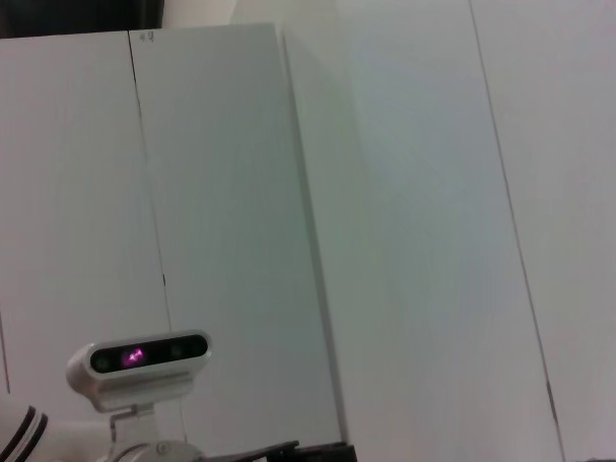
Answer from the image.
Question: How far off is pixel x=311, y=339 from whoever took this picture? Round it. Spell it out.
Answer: one hundred thirty-nine centimetres

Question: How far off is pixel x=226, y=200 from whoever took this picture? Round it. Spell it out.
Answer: one hundred forty-one centimetres

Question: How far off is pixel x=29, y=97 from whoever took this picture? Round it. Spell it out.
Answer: one hundred thirty-six centimetres

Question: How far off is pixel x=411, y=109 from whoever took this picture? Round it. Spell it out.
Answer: ninety-one centimetres

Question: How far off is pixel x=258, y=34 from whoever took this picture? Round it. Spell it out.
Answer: one hundred forty-seven centimetres

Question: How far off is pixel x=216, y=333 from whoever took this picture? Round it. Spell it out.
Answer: one hundred thirty-six centimetres

